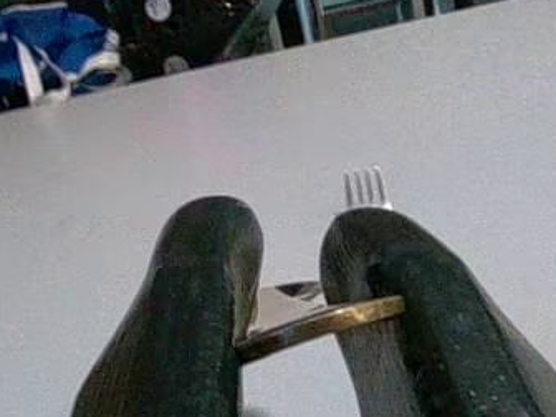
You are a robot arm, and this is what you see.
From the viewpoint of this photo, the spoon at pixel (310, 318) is 0.076m away.
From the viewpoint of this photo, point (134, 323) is 0.070m away.
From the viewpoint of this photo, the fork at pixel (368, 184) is 0.377m away.
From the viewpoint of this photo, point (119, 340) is 0.070m away.
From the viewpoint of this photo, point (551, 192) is 0.359m away.
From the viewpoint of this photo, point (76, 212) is 0.497m away.
